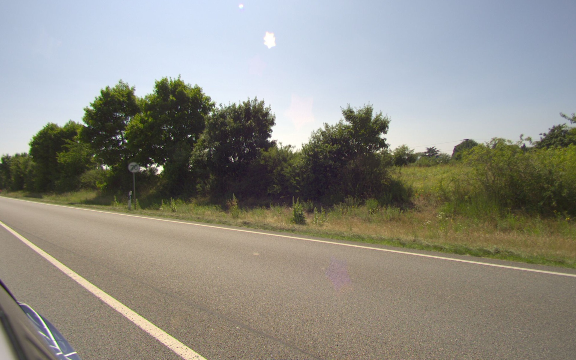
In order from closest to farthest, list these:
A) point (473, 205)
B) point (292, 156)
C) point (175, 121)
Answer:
point (473, 205)
point (292, 156)
point (175, 121)

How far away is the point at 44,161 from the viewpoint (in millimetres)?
42147

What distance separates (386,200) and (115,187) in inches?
1072

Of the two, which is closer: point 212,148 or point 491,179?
point 491,179

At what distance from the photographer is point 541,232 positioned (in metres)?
7.57

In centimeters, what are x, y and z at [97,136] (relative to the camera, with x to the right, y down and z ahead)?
(-1694, -377, 2728)

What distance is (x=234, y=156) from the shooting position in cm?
2029

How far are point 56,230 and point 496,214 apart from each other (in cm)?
1376

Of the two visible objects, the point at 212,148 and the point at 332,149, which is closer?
the point at 332,149

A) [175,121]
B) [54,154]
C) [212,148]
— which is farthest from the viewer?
[54,154]

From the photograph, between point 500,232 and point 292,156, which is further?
point 292,156

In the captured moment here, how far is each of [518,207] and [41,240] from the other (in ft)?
46.4

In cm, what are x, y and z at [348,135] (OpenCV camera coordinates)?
(313, -207, 1451)

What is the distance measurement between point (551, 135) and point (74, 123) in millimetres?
79088

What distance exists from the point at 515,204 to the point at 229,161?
47.1 feet

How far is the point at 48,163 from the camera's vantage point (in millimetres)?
42172

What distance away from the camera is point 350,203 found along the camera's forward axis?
41.3 feet

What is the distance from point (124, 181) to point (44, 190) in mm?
27828

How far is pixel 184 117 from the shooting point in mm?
24026

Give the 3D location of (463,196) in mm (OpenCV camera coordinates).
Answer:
(6261, 580, 10416)

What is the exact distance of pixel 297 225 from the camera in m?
10.3

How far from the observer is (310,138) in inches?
573

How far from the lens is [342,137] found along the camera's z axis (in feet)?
47.9
